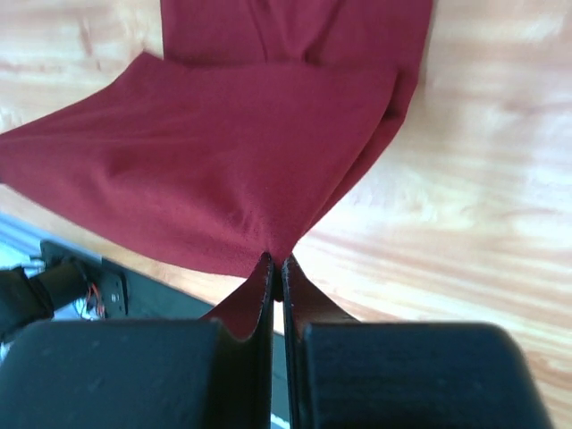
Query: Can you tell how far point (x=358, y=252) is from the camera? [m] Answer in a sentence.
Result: It's roughly 0.299 metres from the lens.
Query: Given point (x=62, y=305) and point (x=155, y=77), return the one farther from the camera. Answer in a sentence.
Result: Point (x=62, y=305) sits farther back.
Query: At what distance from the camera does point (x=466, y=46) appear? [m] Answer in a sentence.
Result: I'd say 0.217 metres.
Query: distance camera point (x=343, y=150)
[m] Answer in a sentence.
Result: It's 0.214 metres away.
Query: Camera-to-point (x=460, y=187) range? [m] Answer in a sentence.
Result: Its depth is about 0.244 metres.
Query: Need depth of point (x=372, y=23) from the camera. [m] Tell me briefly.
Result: Looks like 0.236 metres.
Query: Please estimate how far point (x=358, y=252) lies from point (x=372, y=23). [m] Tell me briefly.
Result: Roughly 0.176 metres in a straight line.
